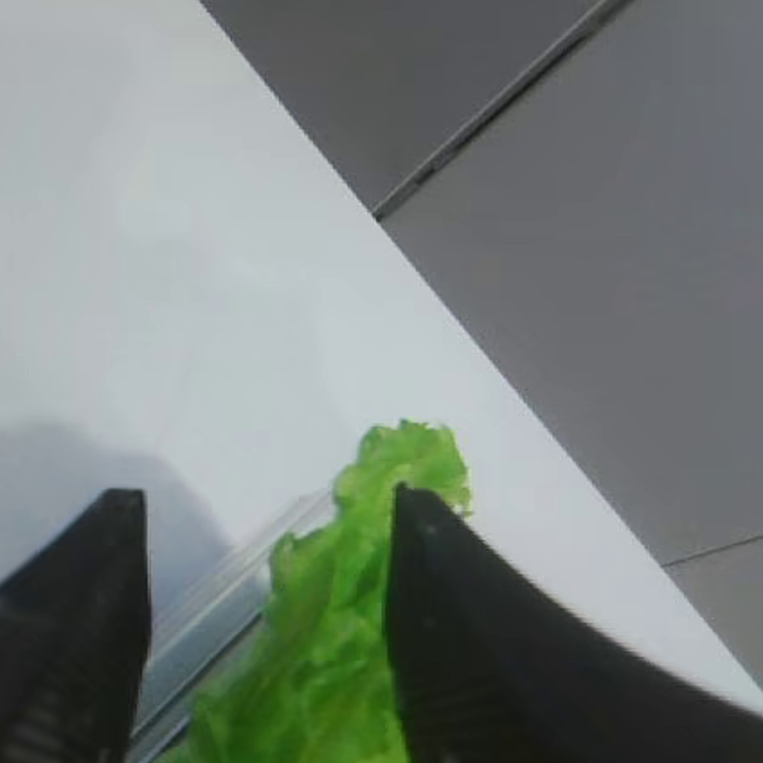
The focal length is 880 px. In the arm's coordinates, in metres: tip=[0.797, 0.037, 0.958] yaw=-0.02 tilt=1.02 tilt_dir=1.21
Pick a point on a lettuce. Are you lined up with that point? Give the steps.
Lettuce: at (292, 747)
Where the gripper would land, going straight down: (32, 705)
Gap right in the picture ≈ 0.013 m
Gap up in the picture ≈ -0.022 m
Picture right, in the arm's axes = (cos(yaw), sin(yaw)) = (cos(-0.02), sin(-0.02)) = (1.000, -0.020)
Picture up, in the arm's axes = (-sin(yaw), cos(yaw)) = (0.020, 1.000)
Move = gap right × picture right + gap up × picture up = 0.013 × (1.000, -0.020) + (-0.022) × (0.020, 1.000) = (0.013, -0.022) m
Goal = tip + move = (0.797, 0.037) + (0.013, -0.022) = (0.810, 0.015) m
Length of the move = √(0.013² + (-0.022)²) = 0.026 m
Lined up (within 0.02 m)? 0.026 ≥ 0.02, so no
